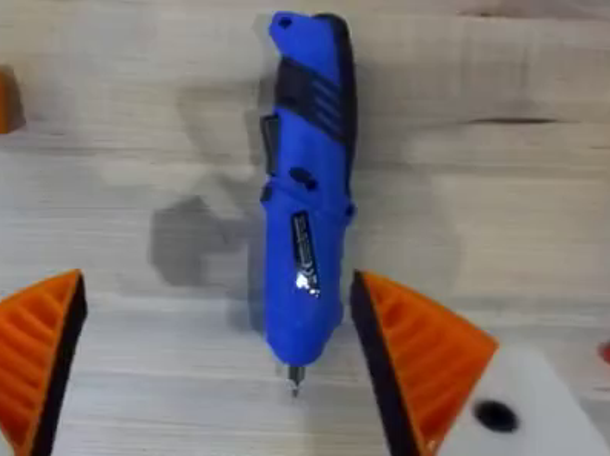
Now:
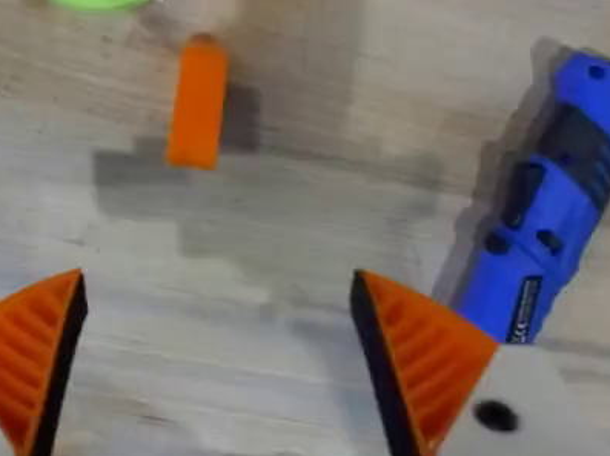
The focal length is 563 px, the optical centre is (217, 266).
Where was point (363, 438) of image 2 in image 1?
[237, 434]
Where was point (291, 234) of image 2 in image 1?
[101, 225]
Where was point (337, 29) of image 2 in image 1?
[88, 42]
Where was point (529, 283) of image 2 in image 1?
[297, 220]
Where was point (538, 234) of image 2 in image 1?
[290, 173]
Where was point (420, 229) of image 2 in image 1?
[216, 202]
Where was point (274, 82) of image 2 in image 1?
[49, 93]
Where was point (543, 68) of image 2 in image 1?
[267, 38]
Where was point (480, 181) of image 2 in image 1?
[251, 148]
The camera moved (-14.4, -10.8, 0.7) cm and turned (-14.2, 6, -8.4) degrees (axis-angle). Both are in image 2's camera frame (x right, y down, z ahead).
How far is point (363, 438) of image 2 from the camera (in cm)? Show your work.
Match in image 1: (237, 434)
Lens distortion: small
Without the rotation = (237, 434) rotated by (14.2, -6, 8.4) degrees = (164, 287)
Disparity in x = 164 − 363 = -199 px
Pixels from centre = 164 − 217 = -53 px
Depth = (focal length × move right − pixels from centre × move ahead) ÷ disparity = (563 × (-14.4) − (-53) × 0.7) ÷ (-199) = (-8107.2 − (-37.1)) ÷ (-199) = -8070.1 ÷ (-199) = 40.6 cm
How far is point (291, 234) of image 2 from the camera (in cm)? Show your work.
Match in image 1: (101, 225)
Lens distortion: small
Without the rotation = (101, 225) rotated by (14.2, -6, 8.4) degrees = (48, 53)
Disparity in x = 48 − 291 = -243 px
Pixels from centre = 48 − 217 = -169 px
Depth = (focal length × move right − pixels from centre × move ahead) ÷ disparity = (563 × (-14.4) − (-169) × 0.7) ÷ (-243) = (-8107.2 − (-118.3)) ÷ (-243) = -7988.9 ÷ (-243) = 32.9 cm
